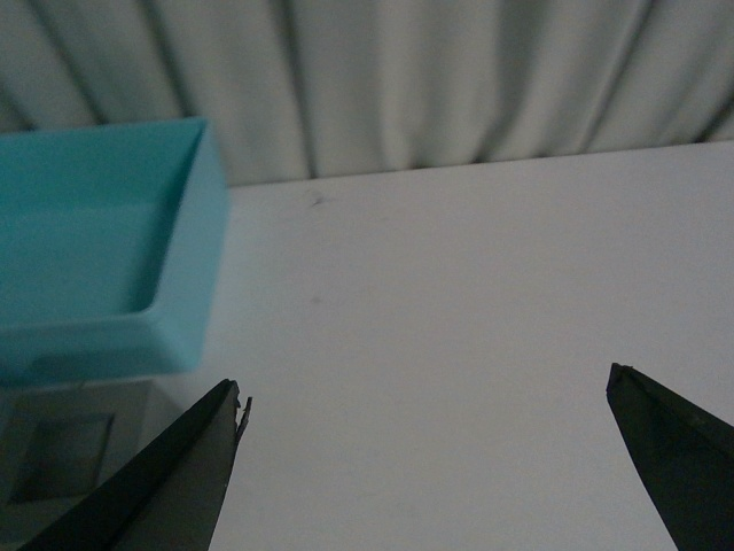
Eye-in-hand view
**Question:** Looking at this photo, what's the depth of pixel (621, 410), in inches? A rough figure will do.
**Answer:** Depth: 4 inches.

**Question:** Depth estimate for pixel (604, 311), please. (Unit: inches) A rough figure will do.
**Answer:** Estimated at 17 inches.

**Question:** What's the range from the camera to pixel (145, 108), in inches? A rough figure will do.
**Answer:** 17 inches, roughly.

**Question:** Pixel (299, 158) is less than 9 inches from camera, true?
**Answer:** no

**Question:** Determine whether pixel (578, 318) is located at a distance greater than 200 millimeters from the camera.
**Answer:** yes

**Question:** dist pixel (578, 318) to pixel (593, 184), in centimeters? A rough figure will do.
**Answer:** Best guess: 20 centimeters.

